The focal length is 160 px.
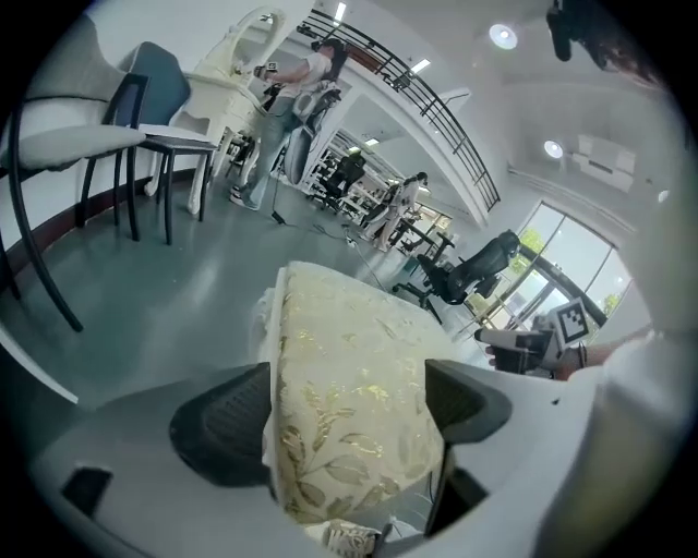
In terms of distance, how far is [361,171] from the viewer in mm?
2680

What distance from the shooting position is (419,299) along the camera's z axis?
1823mm

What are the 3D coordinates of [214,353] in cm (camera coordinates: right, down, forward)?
(-40.3, 21.7, 39.4)

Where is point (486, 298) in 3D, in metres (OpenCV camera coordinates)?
(3.959, 0.460, 3.855)

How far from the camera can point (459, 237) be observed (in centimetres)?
501.6

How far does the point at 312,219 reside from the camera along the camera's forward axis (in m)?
2.064

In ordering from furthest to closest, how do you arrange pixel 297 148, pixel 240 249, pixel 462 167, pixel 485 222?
pixel 485 222, pixel 462 167, pixel 297 148, pixel 240 249

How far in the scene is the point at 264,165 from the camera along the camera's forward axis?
3.345ft

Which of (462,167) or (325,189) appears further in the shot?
(462,167)

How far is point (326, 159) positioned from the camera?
3.284 meters

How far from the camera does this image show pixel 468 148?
320.3 centimetres

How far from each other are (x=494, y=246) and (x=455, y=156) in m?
4.181

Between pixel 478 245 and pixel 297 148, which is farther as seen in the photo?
pixel 478 245

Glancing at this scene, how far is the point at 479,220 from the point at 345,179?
484.3 cm

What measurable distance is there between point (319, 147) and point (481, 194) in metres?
5.122

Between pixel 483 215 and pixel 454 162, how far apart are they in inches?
88.75

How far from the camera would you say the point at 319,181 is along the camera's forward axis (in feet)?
9.541

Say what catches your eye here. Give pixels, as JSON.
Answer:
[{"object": "cushion", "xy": [349, 372]}]
